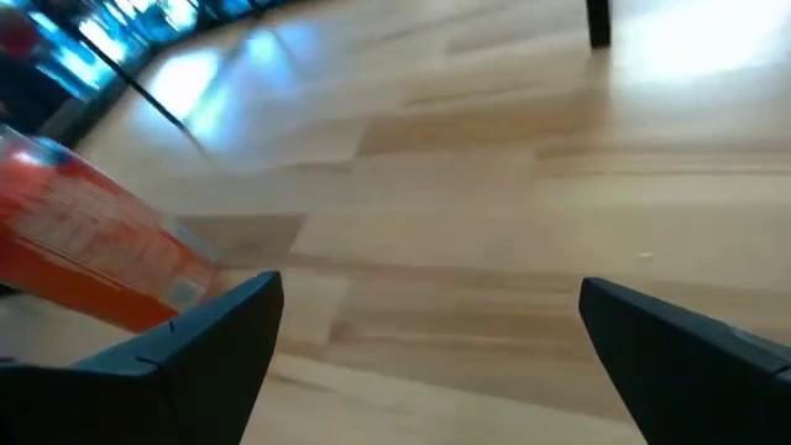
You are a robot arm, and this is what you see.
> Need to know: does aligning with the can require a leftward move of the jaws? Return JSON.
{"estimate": true}
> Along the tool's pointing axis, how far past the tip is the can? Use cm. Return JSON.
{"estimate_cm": 6.9}
